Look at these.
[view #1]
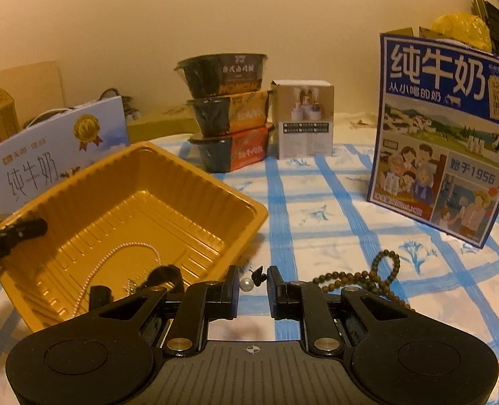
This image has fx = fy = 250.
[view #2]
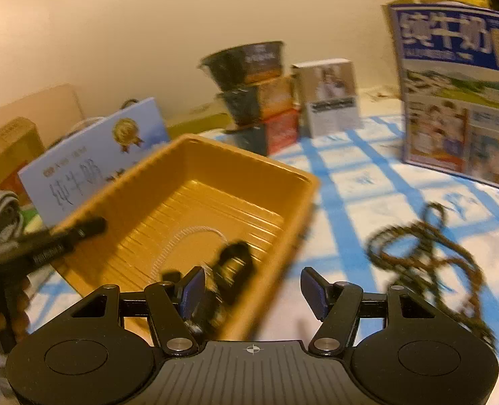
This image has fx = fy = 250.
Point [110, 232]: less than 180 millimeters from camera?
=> no
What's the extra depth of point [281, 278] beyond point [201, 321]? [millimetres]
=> 67 millimeters
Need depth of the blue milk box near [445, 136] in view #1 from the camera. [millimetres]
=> 262 millimeters
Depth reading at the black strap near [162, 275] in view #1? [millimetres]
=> 238 millimeters
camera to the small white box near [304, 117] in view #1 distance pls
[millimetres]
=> 542 millimeters
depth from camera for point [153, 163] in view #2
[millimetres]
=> 311 millimeters
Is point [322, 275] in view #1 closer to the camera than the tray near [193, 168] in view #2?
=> yes
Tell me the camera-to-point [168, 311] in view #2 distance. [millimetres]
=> 71 millimeters
